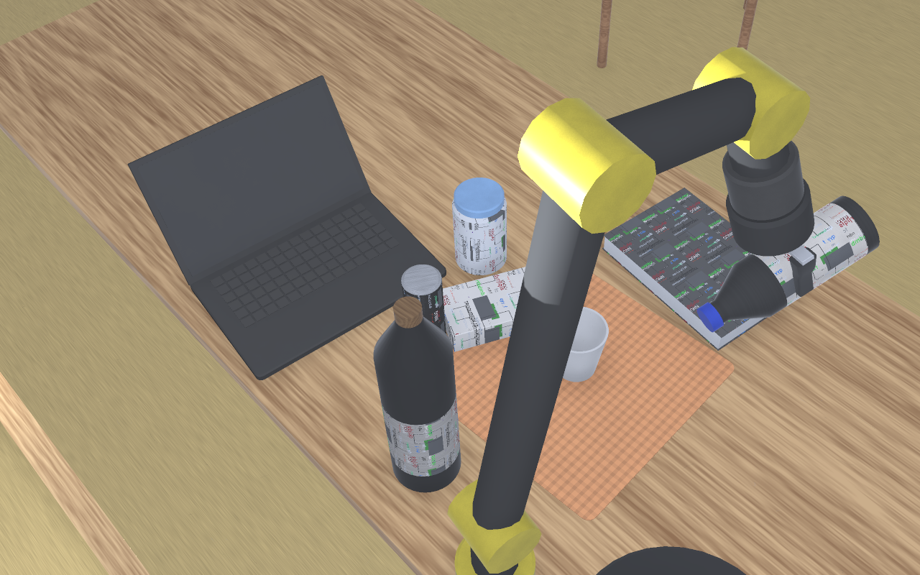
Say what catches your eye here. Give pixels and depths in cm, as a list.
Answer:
- book [681, 259]: 144.2 cm
- laptop [279, 227]: 152.1 cm

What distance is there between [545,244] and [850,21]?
8.502ft

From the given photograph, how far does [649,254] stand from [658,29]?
1746mm

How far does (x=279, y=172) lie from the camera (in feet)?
4.940

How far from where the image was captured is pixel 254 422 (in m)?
2.147

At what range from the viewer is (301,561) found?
1.936 metres

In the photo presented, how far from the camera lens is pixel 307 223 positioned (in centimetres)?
154.2

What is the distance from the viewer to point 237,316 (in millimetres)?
1426

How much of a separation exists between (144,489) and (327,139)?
3.080 ft

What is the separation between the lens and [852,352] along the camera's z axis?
136.0 centimetres

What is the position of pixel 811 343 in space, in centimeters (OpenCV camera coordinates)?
(48.4, 7.7, 137.2)

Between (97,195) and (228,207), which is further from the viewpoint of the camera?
(97,195)

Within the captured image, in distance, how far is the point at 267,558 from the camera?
1.942m

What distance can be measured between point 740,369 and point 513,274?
338 mm

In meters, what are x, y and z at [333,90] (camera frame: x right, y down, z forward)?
(-0.224, -0.349, 1.772)

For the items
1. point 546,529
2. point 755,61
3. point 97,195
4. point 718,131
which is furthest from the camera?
point 97,195

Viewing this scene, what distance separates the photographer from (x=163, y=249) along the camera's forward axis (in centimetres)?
153.6

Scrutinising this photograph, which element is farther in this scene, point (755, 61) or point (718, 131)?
point (755, 61)
